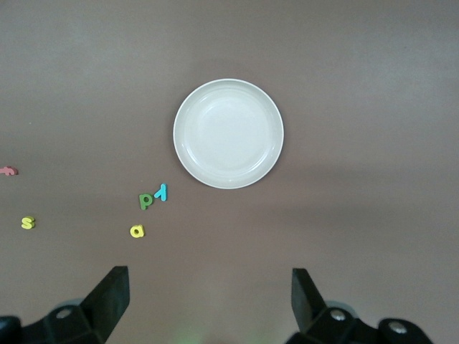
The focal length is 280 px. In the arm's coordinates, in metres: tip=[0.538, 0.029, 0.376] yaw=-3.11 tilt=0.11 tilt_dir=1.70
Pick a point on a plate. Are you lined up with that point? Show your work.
Plate: at (228, 128)
Going straight down, the gripper lands at: (221, 160)
Gap right in the picture ≈ 0.015 m
Gap up in the picture ≈ 0.062 m
Picture right, in the arm's axes = (cos(yaw), sin(yaw)) = (cos(-3.11), sin(-3.11)) = (-1.000, -0.032)
Picture up, in the arm's axes = (-sin(yaw), cos(yaw)) = (0.032, -1.000)
Move = gap right × picture right + gap up × picture up = 0.015 × (-1.000, -0.032) + 0.062 × (0.032, -1.000) = (-0.013, -0.062) m
Target = tip + move = (0.538, 0.029) + (-0.013, -0.062) = (0.525, -0.033) m
Length of the move = √((-0.013)² + (-0.062)²) = 0.063 m
Lined up (within 0.02 m)? 0.063 ≥ 0.02, so no
